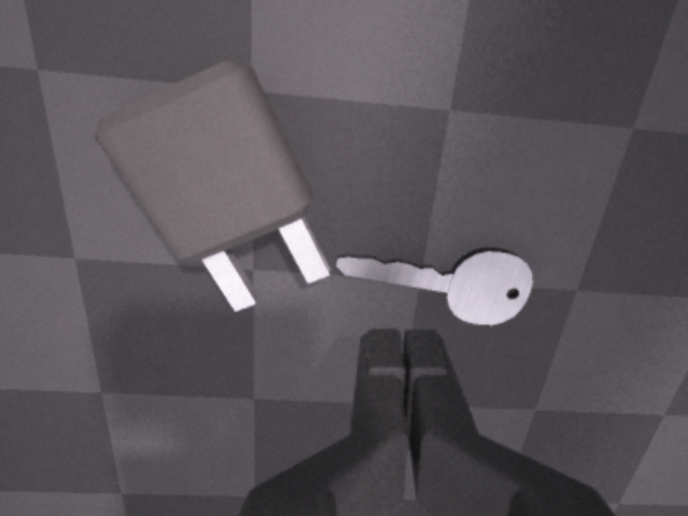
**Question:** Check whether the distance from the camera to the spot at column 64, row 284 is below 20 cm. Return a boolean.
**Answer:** true

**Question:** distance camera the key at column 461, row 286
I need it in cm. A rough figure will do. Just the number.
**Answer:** 12

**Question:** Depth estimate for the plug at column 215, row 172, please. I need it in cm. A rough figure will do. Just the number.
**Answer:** 9

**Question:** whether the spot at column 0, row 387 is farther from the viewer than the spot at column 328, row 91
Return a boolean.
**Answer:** true

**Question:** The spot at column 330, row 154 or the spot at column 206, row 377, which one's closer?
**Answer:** spot at column 330, row 154

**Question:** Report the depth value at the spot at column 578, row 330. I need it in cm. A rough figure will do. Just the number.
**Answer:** 13

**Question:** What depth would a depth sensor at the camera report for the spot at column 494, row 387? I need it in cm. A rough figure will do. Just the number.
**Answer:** 14

